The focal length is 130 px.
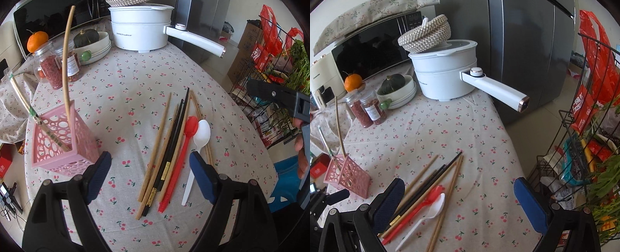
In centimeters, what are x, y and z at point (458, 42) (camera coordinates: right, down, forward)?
(-2.2, -31.0, 41.2)

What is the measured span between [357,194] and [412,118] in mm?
281

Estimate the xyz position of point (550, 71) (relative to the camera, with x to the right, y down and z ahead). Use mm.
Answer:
(530, -354, 646)

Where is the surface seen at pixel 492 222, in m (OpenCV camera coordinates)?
(0.050, 0.165, 0.180)

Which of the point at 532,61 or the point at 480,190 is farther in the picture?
the point at 532,61

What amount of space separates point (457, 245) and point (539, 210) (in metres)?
0.183

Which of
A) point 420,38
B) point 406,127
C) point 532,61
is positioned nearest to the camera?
point 420,38

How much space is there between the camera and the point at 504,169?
0.833ft

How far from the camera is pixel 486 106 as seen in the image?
41.0cm

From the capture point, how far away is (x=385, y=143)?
335 millimetres

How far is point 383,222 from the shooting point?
5.6 cm

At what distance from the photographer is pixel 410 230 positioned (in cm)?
17.1

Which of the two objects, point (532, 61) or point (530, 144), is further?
point (530, 144)

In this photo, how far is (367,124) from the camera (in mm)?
388

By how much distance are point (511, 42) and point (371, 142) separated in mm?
596

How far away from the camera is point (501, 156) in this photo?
0.916 feet

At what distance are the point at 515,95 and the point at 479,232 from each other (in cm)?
27.9

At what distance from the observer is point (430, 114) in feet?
1.331

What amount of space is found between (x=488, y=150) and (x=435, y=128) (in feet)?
0.528

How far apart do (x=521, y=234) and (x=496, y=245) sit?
0.159 ft

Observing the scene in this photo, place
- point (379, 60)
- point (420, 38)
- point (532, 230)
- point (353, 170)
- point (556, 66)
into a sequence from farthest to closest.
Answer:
point (556, 66)
point (379, 60)
point (420, 38)
point (353, 170)
point (532, 230)

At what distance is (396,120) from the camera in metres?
0.400
